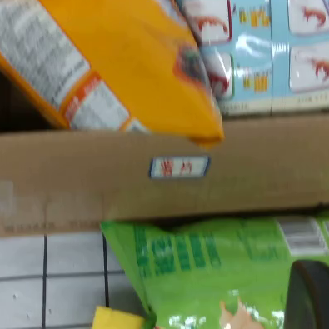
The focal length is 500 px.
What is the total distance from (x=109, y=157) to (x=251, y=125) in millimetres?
87

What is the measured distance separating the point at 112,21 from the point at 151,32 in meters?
0.02

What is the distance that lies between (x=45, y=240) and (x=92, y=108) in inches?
6.56

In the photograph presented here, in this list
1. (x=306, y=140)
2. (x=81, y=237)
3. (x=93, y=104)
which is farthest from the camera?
(x=81, y=237)

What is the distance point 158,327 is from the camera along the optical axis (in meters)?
0.32

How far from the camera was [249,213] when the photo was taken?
1.282 ft

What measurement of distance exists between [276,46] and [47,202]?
18.6 cm

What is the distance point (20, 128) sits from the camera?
17.72 inches

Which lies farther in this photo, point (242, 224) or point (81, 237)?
point (81, 237)

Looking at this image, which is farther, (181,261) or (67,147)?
(181,261)

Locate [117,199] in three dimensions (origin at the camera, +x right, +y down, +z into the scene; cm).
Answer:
(-3.3, 2.5, 35.3)

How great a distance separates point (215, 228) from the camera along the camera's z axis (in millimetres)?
367

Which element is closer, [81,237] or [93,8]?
[93,8]

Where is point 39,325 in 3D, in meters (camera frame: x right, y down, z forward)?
(-0.094, 0.121, 0.373)

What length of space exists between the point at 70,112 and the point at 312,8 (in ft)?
0.57

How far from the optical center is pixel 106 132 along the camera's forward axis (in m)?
0.29

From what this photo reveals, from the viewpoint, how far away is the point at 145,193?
35.0 centimetres

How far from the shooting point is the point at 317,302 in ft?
0.30

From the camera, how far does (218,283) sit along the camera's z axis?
337 millimetres

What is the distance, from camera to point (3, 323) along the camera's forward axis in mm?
372

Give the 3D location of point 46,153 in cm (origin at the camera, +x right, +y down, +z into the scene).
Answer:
(-7.0, -0.6, 29.3)

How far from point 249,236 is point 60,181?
139 millimetres

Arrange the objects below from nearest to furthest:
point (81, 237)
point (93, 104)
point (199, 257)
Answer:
point (93, 104)
point (199, 257)
point (81, 237)
